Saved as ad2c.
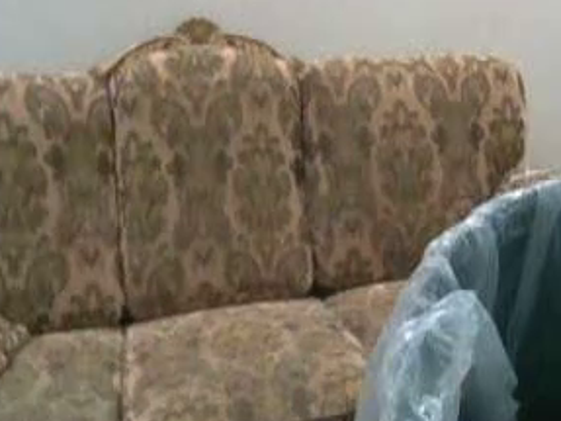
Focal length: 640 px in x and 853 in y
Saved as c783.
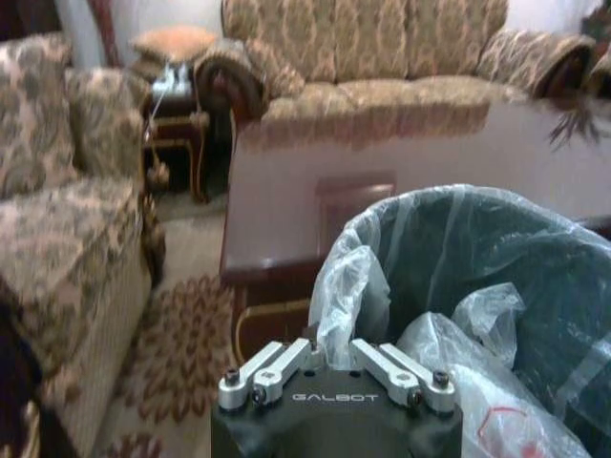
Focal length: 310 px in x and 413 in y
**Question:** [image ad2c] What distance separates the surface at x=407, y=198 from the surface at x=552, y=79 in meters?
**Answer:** 0.91 metres

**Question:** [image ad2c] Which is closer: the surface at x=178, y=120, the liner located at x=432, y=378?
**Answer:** The liner located at x=432, y=378

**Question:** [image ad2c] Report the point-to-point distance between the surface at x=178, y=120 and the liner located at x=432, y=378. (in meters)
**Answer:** 1.70 metres

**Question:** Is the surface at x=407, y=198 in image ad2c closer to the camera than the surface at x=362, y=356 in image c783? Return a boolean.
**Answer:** False

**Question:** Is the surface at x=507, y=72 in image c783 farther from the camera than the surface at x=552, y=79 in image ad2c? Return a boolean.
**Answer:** False

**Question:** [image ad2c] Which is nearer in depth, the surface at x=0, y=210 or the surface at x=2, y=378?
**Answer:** The surface at x=2, y=378

